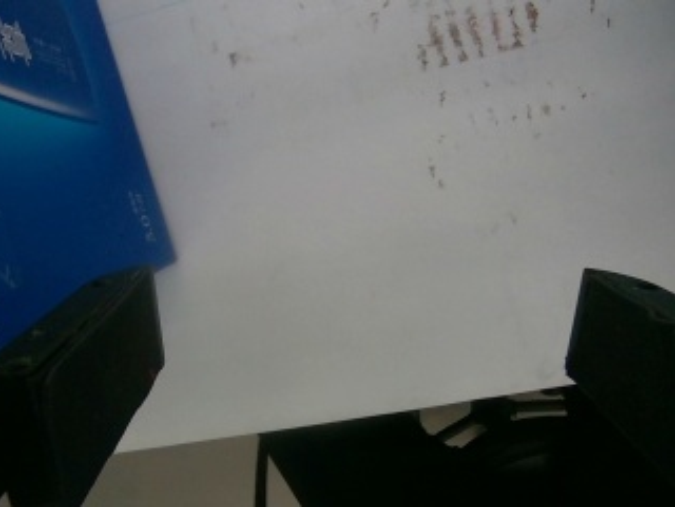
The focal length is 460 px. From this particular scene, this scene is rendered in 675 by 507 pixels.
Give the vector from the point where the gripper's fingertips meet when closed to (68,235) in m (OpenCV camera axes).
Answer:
(-0.128, -0.016, 0.091)

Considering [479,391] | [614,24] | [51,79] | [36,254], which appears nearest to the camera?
[36,254]

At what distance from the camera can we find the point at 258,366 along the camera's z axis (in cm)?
32.7

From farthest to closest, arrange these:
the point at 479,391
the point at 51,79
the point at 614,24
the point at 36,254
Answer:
the point at 479,391 → the point at 614,24 → the point at 51,79 → the point at 36,254

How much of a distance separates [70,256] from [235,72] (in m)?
0.154

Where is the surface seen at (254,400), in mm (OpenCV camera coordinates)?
(-61, 107, 333)

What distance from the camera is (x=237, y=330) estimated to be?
1.057 feet

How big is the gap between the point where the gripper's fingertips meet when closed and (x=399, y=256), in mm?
196

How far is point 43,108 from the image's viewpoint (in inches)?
8.14

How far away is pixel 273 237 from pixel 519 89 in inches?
7.07

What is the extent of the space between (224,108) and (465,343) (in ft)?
0.733

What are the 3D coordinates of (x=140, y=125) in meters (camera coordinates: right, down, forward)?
(-0.130, -0.084, 0.296)

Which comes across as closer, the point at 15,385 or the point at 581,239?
the point at 15,385

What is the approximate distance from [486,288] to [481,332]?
0.102ft

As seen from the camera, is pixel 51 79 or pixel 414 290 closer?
pixel 51 79

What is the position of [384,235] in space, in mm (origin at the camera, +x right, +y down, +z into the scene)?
(31, -12, 304)

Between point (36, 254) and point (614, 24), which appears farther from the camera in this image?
point (614, 24)

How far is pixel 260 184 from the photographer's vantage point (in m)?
0.301

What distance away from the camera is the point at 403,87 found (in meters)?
0.285

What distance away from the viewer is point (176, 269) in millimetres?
315

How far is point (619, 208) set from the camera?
0.965 feet

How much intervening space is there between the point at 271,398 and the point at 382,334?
0.310 feet

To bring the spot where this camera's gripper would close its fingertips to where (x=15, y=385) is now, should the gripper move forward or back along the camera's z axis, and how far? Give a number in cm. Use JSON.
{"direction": "back", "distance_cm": 5.6}

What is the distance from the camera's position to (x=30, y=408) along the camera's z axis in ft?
0.193

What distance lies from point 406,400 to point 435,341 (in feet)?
0.160

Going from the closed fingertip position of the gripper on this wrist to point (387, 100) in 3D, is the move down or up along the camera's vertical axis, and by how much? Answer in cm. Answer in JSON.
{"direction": "up", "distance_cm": 10.3}

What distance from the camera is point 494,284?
1.009 ft
